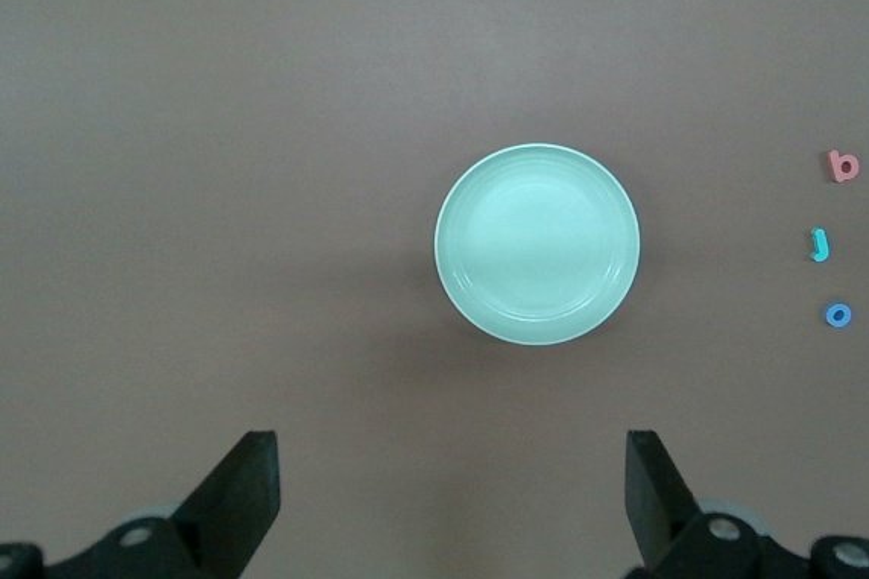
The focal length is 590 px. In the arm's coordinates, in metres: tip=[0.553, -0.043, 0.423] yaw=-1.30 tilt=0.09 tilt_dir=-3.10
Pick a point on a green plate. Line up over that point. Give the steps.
Green plate: at (538, 243)
Spot straight below the gripper: (489, 208)
Gap right in the image: about 0.048 m
Gap up in the image: about -0.036 m
Image right, in the arm's axes = (cos(yaw), sin(yaw)) = (cos(-1.30), sin(-1.30)) = (0.267, -0.964)
Image up, in the arm's axes = (-sin(yaw), cos(yaw)) = (0.964, 0.267)
Move = gap right * image right + gap up * image up = 0.048 * (0.267, -0.964) + (-0.036) * (0.964, 0.267) = (-0.022, -0.056) m
New position = tip + move = (0.553, -0.043) + (-0.022, -0.056) = (0.531, -0.099) m
Distance to move = sqrt((-0.022)^2 + (-0.056)^2) = 0.060 m
Lined up before moving (within 0.02 m)? 0.060 >= 0.02, so no
